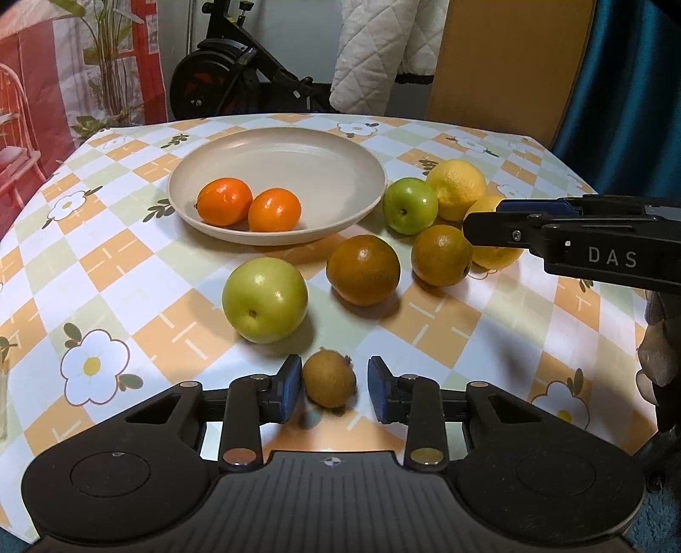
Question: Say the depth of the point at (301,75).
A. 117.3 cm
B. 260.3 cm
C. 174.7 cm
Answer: A.

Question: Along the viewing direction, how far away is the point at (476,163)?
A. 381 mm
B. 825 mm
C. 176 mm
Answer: A.

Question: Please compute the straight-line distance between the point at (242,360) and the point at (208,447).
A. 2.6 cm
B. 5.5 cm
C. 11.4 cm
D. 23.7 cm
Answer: B.

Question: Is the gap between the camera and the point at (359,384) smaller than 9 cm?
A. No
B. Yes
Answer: A.

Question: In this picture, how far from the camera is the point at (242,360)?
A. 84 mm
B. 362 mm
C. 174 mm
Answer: C.

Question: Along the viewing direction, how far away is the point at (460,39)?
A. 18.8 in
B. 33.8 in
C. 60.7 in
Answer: A.

